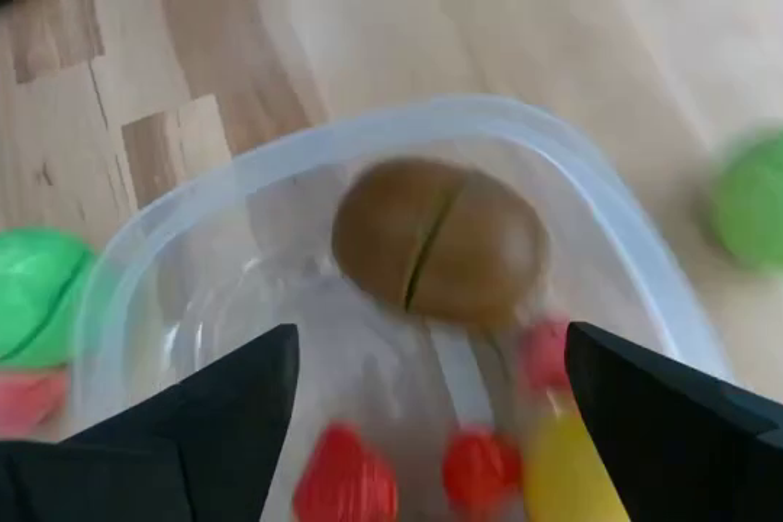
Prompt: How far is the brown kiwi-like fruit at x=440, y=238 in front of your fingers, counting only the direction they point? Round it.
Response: 3 centimeters

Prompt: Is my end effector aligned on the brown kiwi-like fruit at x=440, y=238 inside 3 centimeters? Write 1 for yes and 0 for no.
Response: 1

